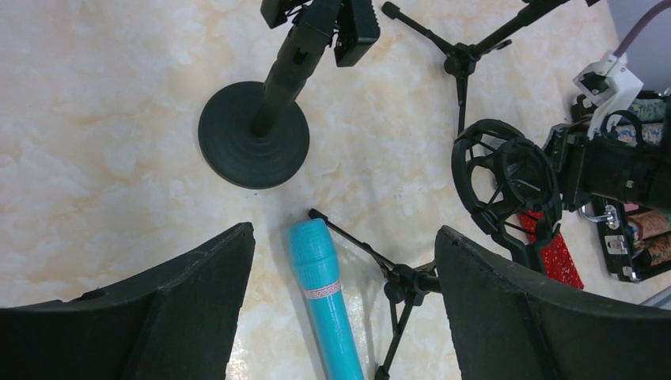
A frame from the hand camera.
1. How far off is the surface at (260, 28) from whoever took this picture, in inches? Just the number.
14.6
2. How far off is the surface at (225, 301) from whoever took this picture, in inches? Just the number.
4.6
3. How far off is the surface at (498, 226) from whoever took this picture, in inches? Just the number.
8.6
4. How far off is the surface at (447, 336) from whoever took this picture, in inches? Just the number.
16.0
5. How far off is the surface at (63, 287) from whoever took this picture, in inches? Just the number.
10.7
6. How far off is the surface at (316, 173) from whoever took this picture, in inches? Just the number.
14.6
